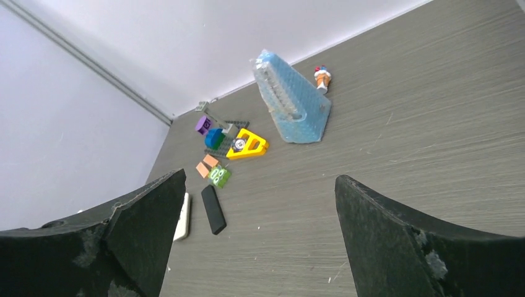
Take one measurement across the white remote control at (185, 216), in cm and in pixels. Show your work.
Physical size ≈ 11.7 cm
Opposite edges: (179, 240), (190, 198)
Size in pixels = sqrt((190 - 179)^2 + (240 - 198)^2) = 43 px
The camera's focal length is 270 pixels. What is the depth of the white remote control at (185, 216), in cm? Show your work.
Distance = focal length * physical size / size in pixels = 270 * 11.7 / 43 = 73.5 cm
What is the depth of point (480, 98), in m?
0.429
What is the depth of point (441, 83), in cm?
48.5
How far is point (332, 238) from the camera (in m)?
0.453
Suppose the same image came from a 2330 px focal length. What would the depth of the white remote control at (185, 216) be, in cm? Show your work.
Distance = focal length * physical size / size in pixels = 2330 * 11.7 / 43 = 634.0 cm
